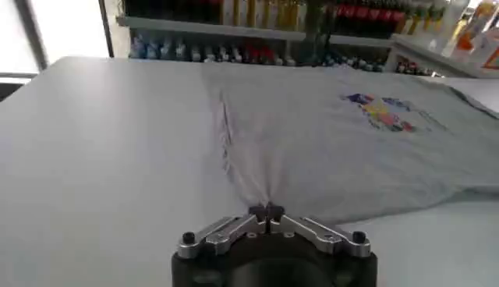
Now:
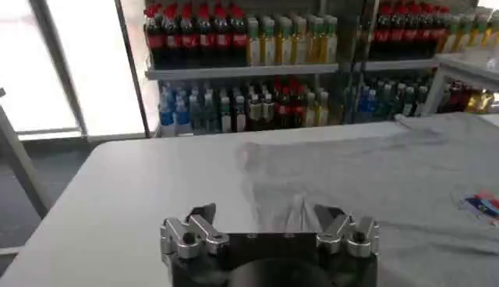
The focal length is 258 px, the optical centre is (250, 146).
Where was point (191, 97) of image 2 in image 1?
[162, 50]
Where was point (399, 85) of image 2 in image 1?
[360, 61]
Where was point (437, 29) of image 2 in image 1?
[397, 11]
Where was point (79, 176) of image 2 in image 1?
[45, 74]
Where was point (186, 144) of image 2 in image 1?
[148, 65]
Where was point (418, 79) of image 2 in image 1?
[378, 59]
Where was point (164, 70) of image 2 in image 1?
[137, 17]
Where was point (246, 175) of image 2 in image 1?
[196, 87]
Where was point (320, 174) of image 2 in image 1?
[258, 93]
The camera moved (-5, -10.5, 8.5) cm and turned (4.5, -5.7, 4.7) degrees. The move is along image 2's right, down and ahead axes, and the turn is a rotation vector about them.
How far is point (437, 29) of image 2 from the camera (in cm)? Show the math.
Match in image 1: (397, 11)
Lens distortion: small
With the camera's turn undone = (397, 11) rotated by (-4.5, 5.7, -4.7) degrees = (415, 16)
Disparity in x = 415 - 437 = -22 px
Pixels from centre = 415 - 250 = 165 px
Depth = (focal length * move right - pixels from centre * move ahead) / disparity = (258 * (-5) - 165 * 8.5) / (-22) = (-1290 - 1402.5) / (-22) = -2692.5 / (-22) = 122.4 cm
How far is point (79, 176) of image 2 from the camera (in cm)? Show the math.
Match in image 1: (45, 74)
Lens distortion: small
With the camera's turn undone = (45, 74) rotated by (-4.5, 5.7, -4.7) degrees = (83, 114)
Disparity in y = 114 - 176 = -62 px
Pixels from centre = 114 - 146 = -32 px
Depth = (focal length * move down - pixels from centre * move ahead) / disparity = (258 * (-10.5) - (-32) * 8.5) / (-62) = (-2709 - (-272)) / (-62) = -2437 / (-62) = 39.3 cm
